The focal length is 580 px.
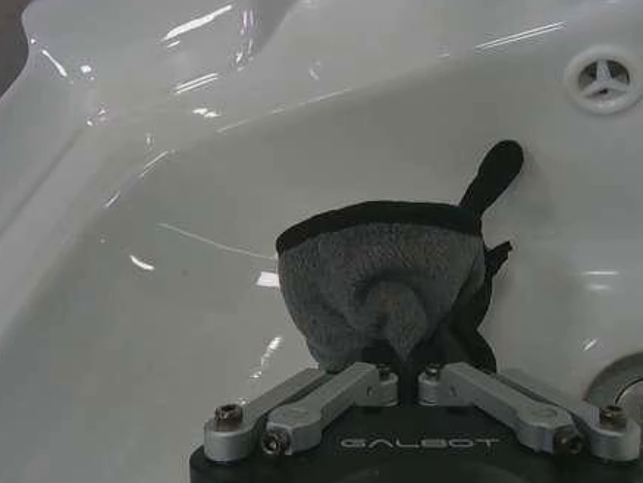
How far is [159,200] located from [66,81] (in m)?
0.17

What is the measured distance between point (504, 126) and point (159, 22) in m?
0.24

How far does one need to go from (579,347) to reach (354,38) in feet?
0.59

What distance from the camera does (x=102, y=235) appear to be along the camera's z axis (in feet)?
1.05

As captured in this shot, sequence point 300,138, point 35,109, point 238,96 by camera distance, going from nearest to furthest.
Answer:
point 300,138 → point 238,96 → point 35,109

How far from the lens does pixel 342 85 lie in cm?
26.1

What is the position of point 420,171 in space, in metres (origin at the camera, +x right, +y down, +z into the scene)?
(0.046, -0.033, 0.264)

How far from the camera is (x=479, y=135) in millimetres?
240

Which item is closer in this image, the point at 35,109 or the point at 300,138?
the point at 300,138

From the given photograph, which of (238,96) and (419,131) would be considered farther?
(238,96)

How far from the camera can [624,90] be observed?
200 millimetres

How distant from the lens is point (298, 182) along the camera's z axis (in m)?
0.30

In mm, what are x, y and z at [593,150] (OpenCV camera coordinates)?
(110, -37, 222)

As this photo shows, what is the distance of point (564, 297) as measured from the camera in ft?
0.84

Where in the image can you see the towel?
(379, 285)

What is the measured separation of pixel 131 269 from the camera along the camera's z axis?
0.32 meters

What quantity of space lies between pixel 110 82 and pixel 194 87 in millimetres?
91

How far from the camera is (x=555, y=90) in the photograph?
0.21m
